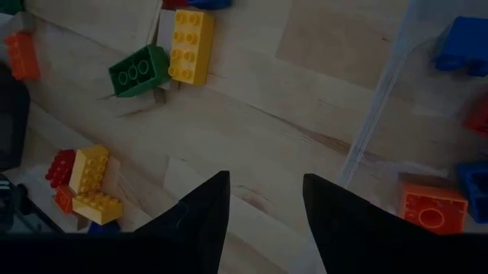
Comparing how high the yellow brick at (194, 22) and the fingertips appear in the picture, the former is higher.
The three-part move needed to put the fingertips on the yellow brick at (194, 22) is 6 cm to the left, 8 cm up and 15 cm forward.
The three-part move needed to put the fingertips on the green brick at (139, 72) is 11 cm to the left, 3 cm up and 15 cm forward.
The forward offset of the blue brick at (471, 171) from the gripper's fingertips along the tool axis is 3 cm.
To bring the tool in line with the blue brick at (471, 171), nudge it right.
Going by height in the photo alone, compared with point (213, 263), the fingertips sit higher.
